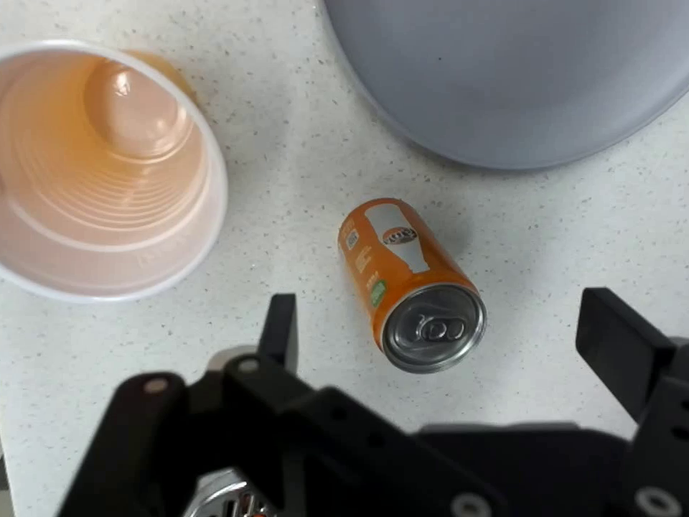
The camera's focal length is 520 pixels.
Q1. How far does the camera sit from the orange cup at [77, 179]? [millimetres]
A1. 240 millimetres

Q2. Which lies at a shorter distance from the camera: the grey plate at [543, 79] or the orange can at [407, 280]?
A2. the orange can

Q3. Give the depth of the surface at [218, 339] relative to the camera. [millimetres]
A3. 357 millimetres

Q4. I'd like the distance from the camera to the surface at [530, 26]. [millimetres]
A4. 294 millimetres

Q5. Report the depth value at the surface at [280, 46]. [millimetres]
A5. 276 millimetres

